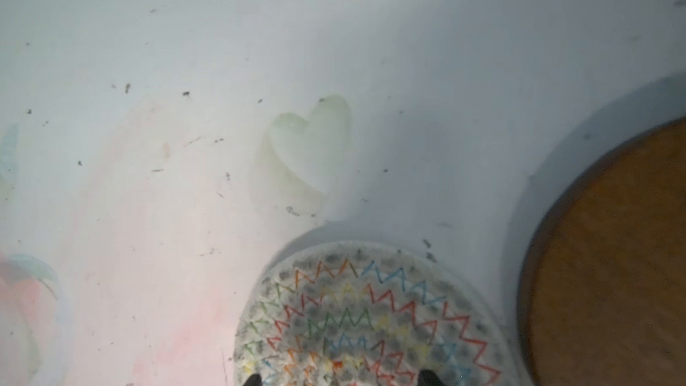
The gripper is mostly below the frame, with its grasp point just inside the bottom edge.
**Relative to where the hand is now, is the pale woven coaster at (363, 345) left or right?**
right

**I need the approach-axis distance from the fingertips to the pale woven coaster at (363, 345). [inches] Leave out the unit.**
0.5

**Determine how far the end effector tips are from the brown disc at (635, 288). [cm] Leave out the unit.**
9.0

